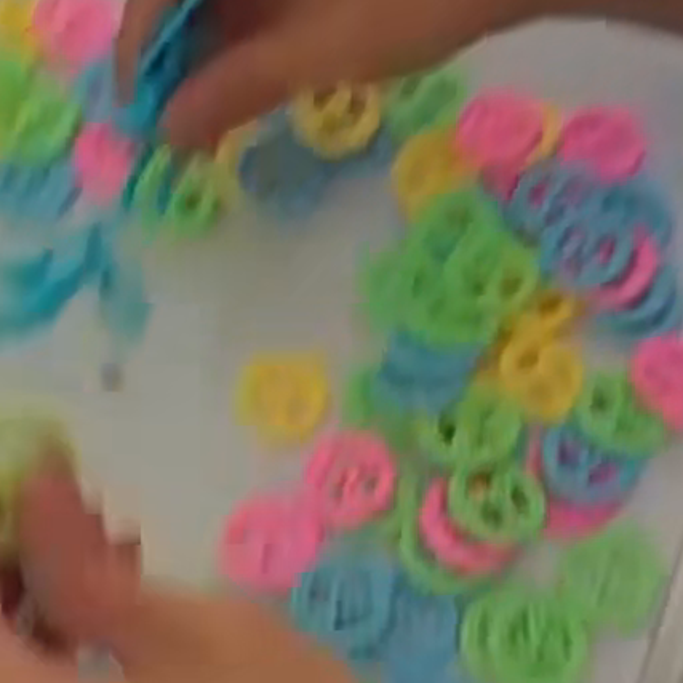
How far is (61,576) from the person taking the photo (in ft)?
0.69

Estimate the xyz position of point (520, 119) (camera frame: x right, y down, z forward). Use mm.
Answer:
(60, -74, 390)

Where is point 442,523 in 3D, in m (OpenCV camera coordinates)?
(0.029, 0.053, 0.326)

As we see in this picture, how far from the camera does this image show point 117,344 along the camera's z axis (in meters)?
0.37

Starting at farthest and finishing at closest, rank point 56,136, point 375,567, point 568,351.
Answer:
point 56,136
point 568,351
point 375,567

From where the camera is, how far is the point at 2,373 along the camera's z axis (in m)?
0.37

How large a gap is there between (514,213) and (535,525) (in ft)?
0.37

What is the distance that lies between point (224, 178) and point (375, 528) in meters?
0.14

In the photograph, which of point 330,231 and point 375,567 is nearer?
point 375,567

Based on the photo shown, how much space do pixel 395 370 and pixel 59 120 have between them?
0.511 ft

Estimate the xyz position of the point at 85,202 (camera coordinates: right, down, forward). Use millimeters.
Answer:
(-89, -48, 403)

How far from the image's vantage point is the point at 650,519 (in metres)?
0.34

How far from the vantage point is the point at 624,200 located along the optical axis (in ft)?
1.28

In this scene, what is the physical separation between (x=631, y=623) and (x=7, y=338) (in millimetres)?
217

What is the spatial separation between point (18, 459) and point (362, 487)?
14.0cm

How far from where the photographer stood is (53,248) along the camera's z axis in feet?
1.29

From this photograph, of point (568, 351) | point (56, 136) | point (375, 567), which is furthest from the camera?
point (56, 136)

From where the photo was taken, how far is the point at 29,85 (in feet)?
1.35

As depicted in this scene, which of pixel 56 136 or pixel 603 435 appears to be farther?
pixel 56 136

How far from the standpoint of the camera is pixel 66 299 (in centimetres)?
38.4

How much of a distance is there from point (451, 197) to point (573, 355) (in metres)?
0.07

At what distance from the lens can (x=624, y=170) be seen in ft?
1.29

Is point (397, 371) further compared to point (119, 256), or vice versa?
point (119, 256)
